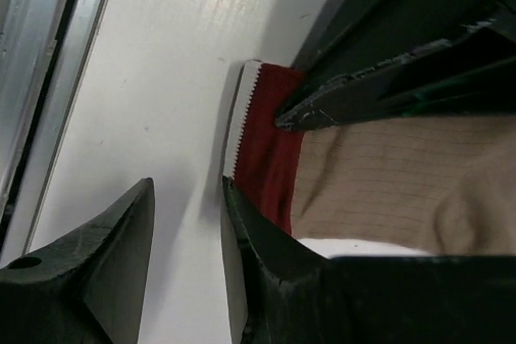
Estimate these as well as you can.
Q: Seen from the camera, to align the gripper with the long tan-brown cloth sock located at (423, 184), should I move the long tan-brown cloth sock located at (423, 184) left or right?
[1] left
[2] right
A: [1]
Q: Fill the blank with right or left so the sentence is correct for the camera view: 'The gripper is not to the ___ of the long tan-brown cloth sock located at (423, 184).'
[1] right
[2] left
A: [1]
